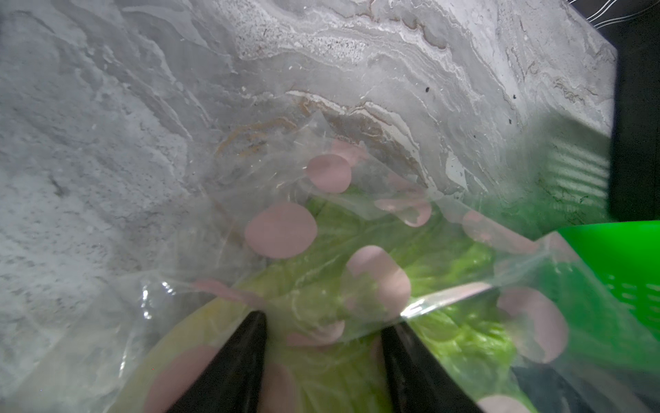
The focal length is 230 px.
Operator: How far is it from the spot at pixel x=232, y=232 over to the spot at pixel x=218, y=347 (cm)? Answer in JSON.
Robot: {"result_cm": 5.6}
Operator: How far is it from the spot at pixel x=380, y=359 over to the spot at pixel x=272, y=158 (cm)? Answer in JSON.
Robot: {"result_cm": 10.7}
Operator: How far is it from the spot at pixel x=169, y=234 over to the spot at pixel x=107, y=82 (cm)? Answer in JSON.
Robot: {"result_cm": 7.2}
